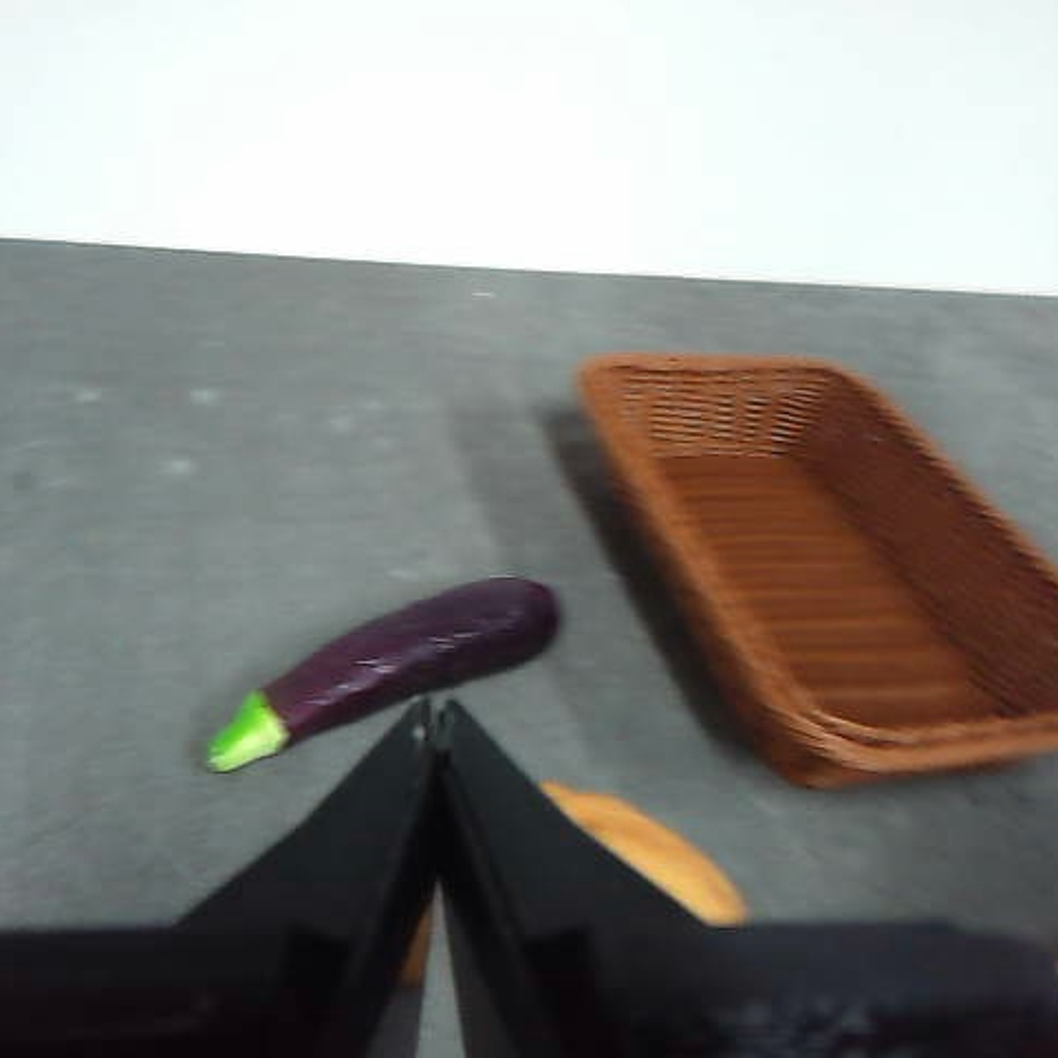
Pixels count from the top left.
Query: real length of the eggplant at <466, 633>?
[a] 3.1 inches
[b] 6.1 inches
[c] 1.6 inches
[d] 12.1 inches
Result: b
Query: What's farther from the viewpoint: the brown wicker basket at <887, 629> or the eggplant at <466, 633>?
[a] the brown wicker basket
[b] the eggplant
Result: a
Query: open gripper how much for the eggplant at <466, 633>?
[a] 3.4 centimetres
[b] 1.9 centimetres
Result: a
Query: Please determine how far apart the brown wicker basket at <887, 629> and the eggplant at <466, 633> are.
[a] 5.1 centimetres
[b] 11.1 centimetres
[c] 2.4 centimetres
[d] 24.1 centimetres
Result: d
